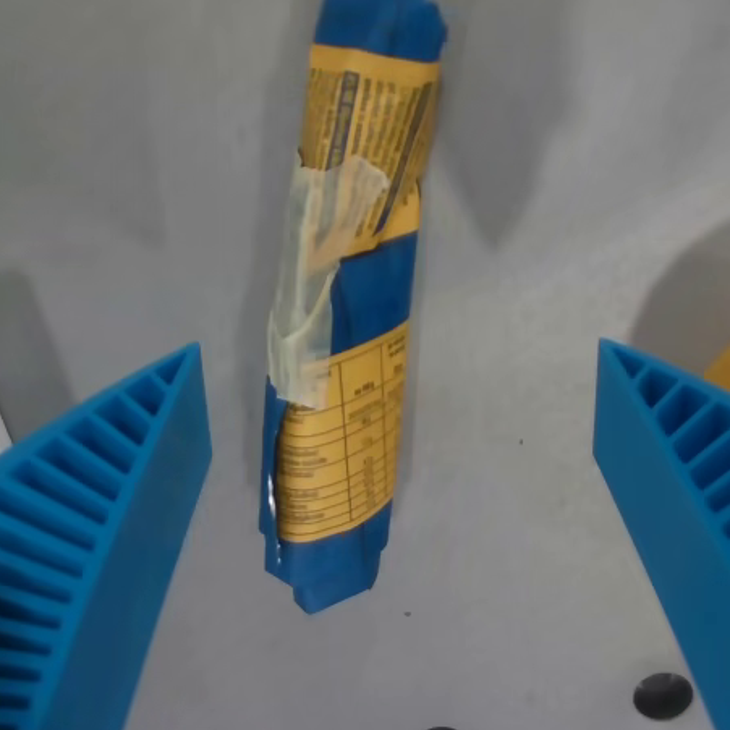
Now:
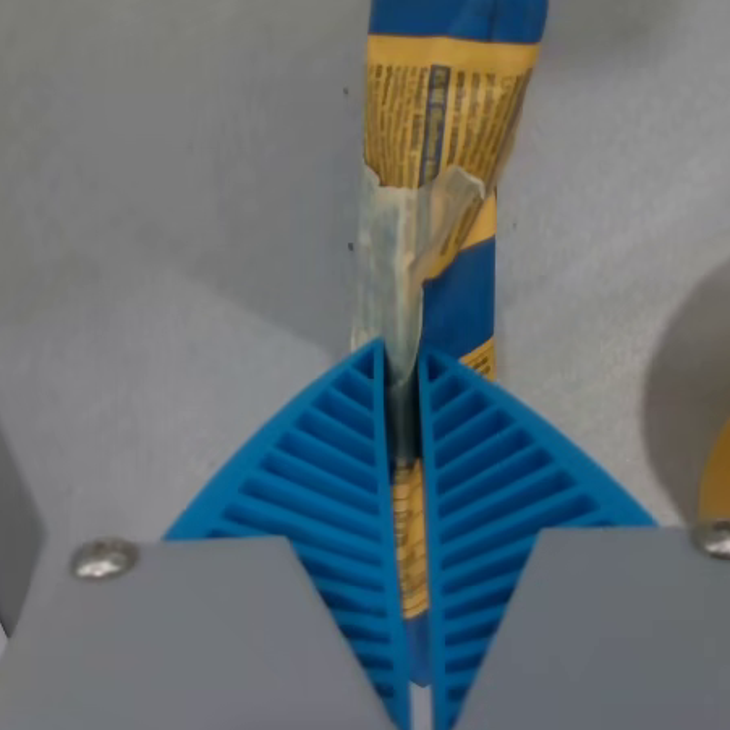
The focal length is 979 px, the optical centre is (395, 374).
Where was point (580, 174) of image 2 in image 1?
[574, 157]
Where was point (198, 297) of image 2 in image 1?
[240, 263]
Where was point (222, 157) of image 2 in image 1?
[264, 141]
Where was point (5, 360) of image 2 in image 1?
[71, 318]
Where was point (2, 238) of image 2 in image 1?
[72, 210]
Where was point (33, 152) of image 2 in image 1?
[101, 135]
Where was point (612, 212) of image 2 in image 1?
[602, 192]
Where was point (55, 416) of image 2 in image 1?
[113, 369]
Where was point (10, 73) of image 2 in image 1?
[84, 66]
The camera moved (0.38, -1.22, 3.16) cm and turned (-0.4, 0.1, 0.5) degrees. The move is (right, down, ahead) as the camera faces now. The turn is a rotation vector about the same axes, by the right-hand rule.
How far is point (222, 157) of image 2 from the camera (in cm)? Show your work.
In image 1: (264, 141)
Lens distortion: small
With the camera's turn undone = (264, 141) rotated by (0.4, -0.1, -0.5) degrees = (260, 135)
Parallax in x = 260 - 222 = 38 px
Pixels from centre = 260 - 395 = -135 px
Depth = (focal length × move right - pixels from centre × move ahead) / parallax = (979 × 0.38 - (-135) × 3.16) / 38 = (372.02 - (-426.6)) / 38 = 798.62 / 38 = 21.0 cm
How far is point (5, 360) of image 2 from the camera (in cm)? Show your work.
In image 1: (71, 318)
Lens distortion: small
With the camera's turn undone = (71, 318) rotated by (0.4, -0.1, -0.5) degrees = (68, 314)
Parallax in x = 68 - 5 = 63 px
Pixels from centre = 68 - 395 = -327 px
Depth = (focal length × move right - pixels from centre × move ahead) / parallax = (979 × 0.38 - (-327) × 3.16) / 63 = (372.02 - (-1033.32)) / 63 = 1405.34 / 63 = 22.3 cm
